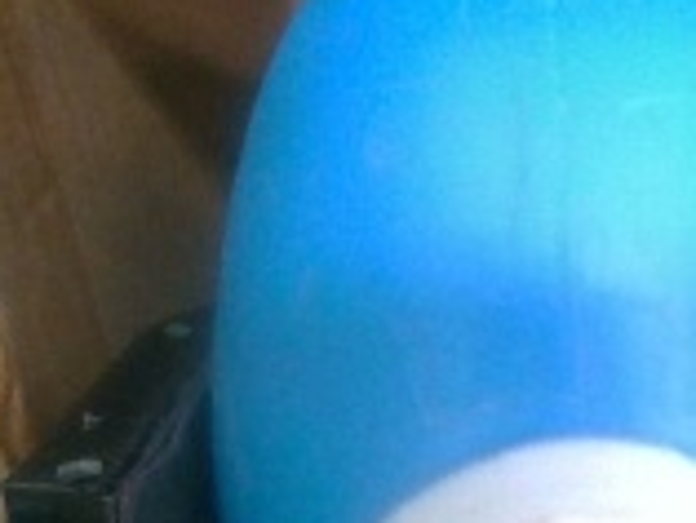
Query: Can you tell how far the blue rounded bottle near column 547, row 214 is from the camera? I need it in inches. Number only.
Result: 2.6
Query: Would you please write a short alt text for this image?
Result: Blurry close-up of a smooth, rounded blue object with a white area at the bottom, beside a dark box-like object.
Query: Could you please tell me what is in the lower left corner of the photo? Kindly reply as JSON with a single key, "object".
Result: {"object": "dark, box-like object with a few pale marks on top"}
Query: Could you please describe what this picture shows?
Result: A large, shiny blue object with a curved edge fills most of the view, with a white rounded area at its bottom, a dark box-like object at the lower left and a brown background behind.
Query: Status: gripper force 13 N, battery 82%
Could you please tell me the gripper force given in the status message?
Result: The gripper force is 13 N.
